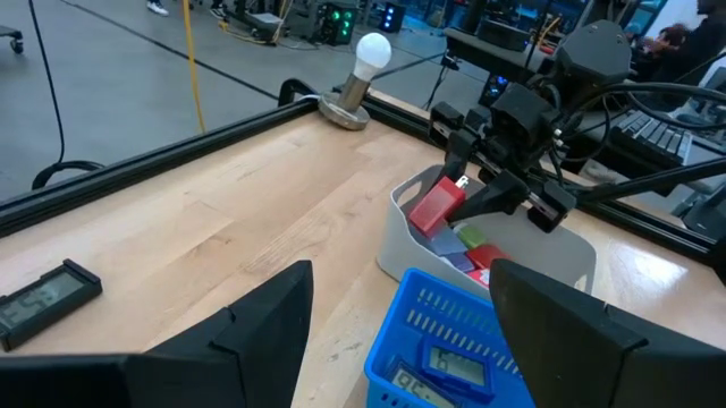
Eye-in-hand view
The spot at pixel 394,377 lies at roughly 0.27 m from the camera.
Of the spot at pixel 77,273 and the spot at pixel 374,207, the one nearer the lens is the spot at pixel 77,273.
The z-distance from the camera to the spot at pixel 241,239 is 0.36 m.
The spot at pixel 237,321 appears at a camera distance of 0.07 m.
